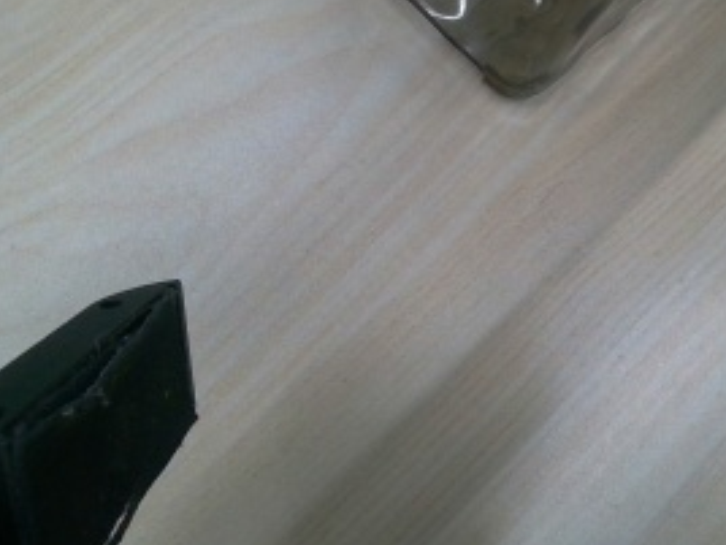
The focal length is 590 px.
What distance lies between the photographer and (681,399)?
137 mm

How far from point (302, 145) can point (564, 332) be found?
80 mm

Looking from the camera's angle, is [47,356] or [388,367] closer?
[47,356]

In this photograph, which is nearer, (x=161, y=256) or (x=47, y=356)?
(x=47, y=356)

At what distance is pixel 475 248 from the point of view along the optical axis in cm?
14.4

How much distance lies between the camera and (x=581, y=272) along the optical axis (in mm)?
143

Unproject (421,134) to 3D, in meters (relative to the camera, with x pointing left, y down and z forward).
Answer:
(-0.015, -0.035, 0.150)

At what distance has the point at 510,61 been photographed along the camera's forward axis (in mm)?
138

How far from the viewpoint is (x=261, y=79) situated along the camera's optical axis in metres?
0.152

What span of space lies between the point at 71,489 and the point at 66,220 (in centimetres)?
9.4

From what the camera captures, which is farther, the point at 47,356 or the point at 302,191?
the point at 302,191

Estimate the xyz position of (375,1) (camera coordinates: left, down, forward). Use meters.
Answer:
(-0.004, -0.072, 0.156)

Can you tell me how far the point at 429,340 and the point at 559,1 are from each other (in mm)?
78

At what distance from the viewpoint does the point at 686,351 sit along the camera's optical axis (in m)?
0.140

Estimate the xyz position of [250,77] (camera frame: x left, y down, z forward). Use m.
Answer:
(0.028, -0.049, 0.152)

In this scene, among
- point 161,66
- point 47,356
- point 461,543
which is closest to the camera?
point 47,356

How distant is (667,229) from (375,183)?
7.7cm

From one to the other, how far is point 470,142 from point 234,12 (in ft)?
0.228

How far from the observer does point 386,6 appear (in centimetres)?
15.6

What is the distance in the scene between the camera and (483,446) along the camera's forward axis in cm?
13.6

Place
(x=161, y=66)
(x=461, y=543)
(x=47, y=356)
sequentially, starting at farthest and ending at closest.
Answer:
(x=161, y=66) > (x=461, y=543) > (x=47, y=356)

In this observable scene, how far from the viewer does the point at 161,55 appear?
15.3cm
